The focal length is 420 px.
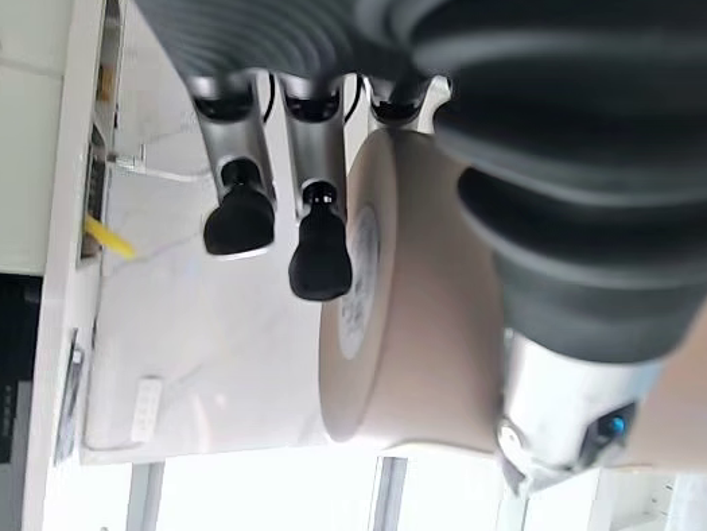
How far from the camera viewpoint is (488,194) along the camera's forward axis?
0.069 metres

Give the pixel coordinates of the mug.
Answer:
(407, 329)

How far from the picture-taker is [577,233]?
6.1 cm

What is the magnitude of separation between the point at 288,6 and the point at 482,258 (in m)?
0.068

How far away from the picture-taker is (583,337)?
2.93 inches

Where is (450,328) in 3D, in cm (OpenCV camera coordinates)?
(2.6, 1.7, 10.7)

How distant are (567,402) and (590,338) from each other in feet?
0.064

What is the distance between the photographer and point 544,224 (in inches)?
2.50

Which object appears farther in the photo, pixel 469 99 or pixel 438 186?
pixel 438 186

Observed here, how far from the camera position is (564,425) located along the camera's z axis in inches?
3.52

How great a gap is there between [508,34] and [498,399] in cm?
8.6

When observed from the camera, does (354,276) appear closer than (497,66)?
No

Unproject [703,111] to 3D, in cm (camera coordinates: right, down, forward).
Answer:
(4.2, -1.9, 4.8)

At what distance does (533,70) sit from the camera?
0.175 feet

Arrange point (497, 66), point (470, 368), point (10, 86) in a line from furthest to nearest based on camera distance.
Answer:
point (10, 86)
point (470, 368)
point (497, 66)

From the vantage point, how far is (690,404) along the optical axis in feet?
0.369

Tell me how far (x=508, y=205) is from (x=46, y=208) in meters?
1.044

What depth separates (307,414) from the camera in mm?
1498
